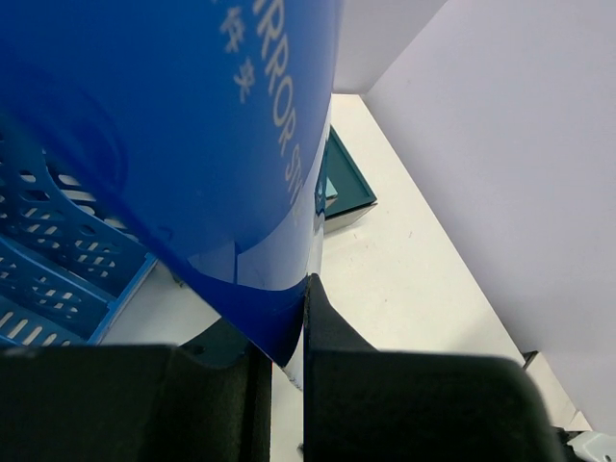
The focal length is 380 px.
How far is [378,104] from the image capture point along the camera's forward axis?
923mm

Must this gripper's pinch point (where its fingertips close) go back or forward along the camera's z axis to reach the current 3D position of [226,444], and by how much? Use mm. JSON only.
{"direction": "back", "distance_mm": 96}

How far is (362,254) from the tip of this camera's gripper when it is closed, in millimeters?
518

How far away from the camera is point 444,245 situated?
31.75 inches

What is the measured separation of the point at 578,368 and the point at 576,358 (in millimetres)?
21

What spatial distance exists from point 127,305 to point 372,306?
365 millimetres

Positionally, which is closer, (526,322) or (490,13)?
(490,13)

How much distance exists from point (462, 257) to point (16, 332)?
80.9 cm

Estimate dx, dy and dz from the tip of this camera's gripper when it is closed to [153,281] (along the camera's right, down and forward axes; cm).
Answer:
(-17.4, 3.9, 29.1)

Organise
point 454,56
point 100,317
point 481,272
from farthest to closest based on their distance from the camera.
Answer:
point 481,272 > point 454,56 > point 100,317

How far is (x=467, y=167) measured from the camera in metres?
0.80

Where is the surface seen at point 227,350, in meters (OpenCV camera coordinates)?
(-0.015, 0.023, 0.073)

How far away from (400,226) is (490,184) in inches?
8.38

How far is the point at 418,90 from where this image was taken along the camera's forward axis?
0.84 metres

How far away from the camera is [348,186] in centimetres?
59.3

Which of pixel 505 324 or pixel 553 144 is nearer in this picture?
pixel 553 144

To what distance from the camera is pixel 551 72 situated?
660 millimetres

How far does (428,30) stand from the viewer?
2.607ft

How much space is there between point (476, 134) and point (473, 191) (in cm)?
11.9

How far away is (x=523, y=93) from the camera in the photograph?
0.70 m

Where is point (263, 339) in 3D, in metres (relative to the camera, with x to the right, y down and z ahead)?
(-0.010, 0.024, 0.084)

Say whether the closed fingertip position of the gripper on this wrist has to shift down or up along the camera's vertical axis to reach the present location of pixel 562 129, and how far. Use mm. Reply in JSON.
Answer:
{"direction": "up", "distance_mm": 204}

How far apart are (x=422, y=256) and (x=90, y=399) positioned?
29.87 inches

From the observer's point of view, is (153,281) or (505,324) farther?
(505,324)

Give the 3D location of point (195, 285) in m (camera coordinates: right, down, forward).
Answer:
(-0.018, 0.009, 0.062)

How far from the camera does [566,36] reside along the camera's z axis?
63.5cm

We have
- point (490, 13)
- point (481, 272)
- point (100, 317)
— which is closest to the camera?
point (100, 317)
